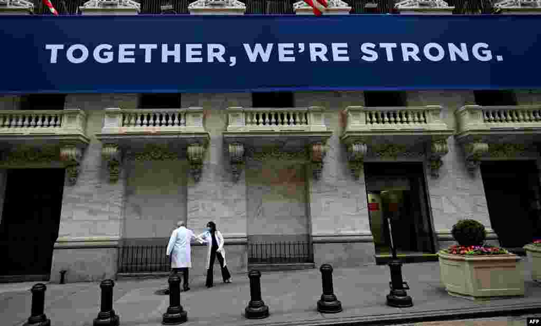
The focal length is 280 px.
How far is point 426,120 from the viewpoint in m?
11.9

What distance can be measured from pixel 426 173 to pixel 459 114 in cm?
304

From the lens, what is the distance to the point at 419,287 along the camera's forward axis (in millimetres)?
7488

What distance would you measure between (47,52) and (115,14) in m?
3.36

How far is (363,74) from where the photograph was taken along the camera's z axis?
40.7 ft

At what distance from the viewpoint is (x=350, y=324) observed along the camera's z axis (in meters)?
5.25

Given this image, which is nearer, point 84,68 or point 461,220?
point 461,220

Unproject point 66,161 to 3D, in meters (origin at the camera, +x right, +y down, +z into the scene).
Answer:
(-8.09, -0.04, 11.29)

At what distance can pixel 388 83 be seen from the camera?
40.4 ft

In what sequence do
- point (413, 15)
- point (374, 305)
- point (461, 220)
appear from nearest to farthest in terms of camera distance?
point (374, 305), point (461, 220), point (413, 15)

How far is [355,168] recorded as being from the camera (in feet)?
39.4

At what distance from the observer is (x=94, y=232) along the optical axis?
11188mm

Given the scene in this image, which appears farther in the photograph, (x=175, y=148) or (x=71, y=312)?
(x=175, y=148)

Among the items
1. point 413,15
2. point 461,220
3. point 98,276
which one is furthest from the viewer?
point 413,15

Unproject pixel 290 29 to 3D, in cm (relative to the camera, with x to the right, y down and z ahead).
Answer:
(89, -600, 1276)

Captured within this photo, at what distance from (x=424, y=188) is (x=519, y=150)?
4699 millimetres

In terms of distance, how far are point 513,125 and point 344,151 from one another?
6933mm

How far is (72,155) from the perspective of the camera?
11.2m

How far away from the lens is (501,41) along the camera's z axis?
506 inches

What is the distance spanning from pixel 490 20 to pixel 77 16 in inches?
722

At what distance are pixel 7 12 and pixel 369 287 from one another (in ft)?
62.1

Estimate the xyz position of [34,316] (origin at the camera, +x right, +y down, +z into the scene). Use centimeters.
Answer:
(-441, 287, 532)
